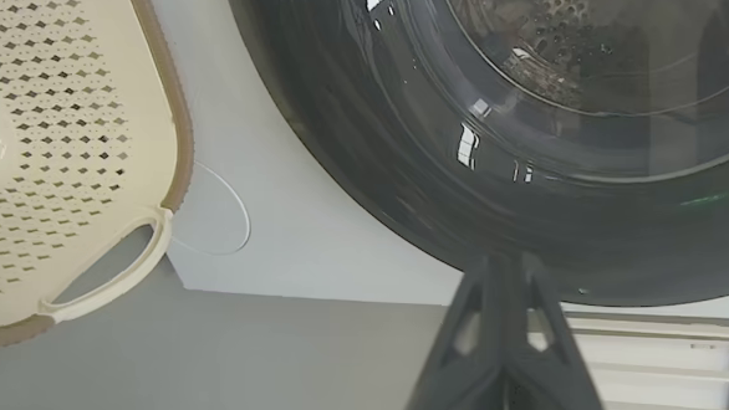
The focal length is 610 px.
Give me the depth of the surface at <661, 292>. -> 40.3 centimeters
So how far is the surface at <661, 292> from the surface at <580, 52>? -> 18.0 centimeters
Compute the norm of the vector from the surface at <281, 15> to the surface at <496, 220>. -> 19.4 centimeters
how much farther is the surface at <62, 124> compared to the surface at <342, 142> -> 8.2 centimeters
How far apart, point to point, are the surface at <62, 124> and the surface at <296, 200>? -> 17.0 centimeters
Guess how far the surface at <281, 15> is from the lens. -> 38.1 centimeters
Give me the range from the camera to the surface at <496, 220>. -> 42.5 centimeters
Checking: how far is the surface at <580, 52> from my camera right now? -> 38.5 centimeters
